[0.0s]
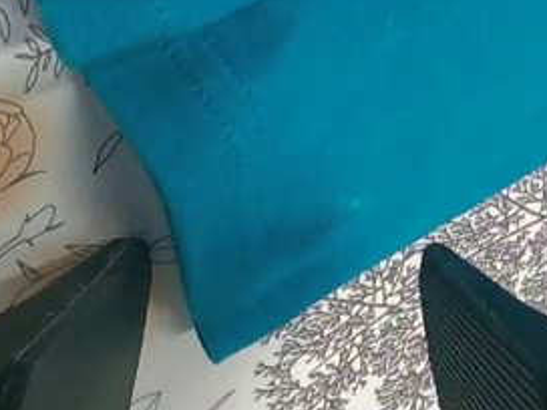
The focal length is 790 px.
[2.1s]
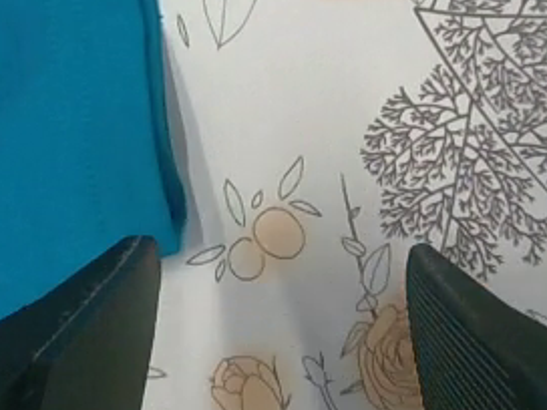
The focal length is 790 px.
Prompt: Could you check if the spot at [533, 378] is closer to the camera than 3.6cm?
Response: no

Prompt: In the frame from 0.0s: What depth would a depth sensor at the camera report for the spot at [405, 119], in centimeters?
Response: roughly 16.4cm

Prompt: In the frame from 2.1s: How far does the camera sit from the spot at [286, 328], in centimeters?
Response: roughly 18.6cm

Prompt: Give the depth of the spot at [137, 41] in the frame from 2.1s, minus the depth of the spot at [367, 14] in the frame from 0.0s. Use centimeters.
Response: 3.4cm

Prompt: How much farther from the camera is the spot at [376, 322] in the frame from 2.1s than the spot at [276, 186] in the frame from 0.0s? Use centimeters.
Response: 3.1cm

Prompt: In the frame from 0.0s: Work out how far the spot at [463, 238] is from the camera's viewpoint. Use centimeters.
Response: roughly 19.8cm

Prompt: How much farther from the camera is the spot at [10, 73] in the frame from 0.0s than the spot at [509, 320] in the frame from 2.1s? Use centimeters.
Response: 2.5cm

